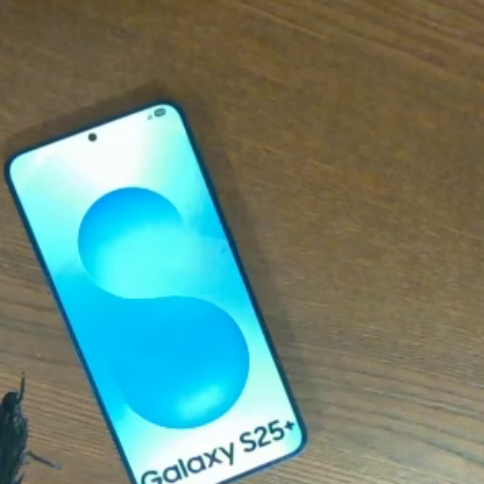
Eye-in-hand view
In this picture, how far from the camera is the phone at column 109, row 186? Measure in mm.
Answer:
216 mm
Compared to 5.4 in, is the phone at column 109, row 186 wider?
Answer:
No
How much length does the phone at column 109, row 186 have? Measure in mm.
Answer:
157 mm
